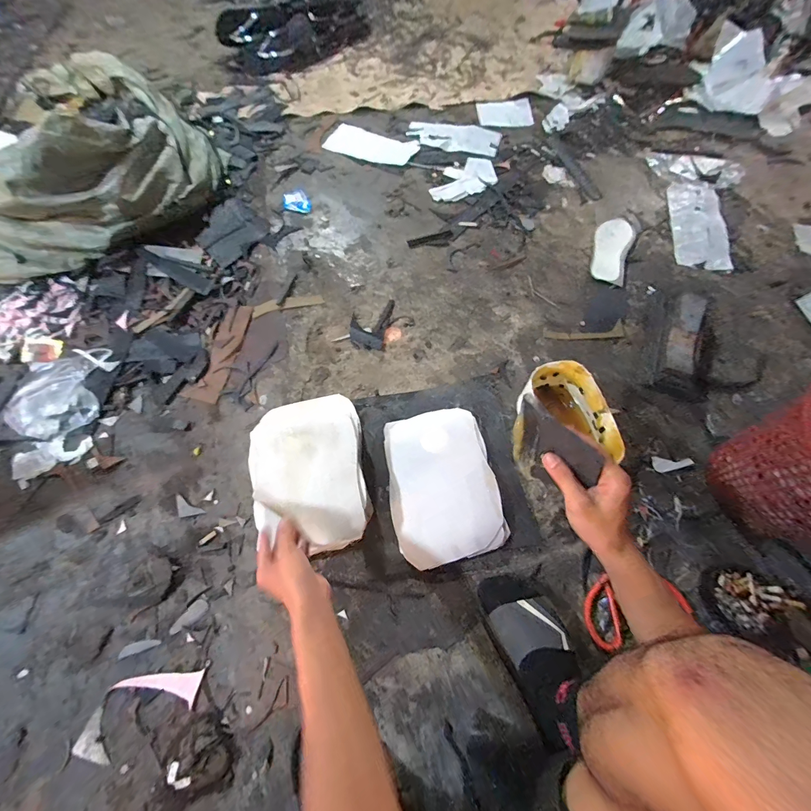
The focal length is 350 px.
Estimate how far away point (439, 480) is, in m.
0.635
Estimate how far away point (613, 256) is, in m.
0.858
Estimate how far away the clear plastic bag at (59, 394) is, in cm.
80.3
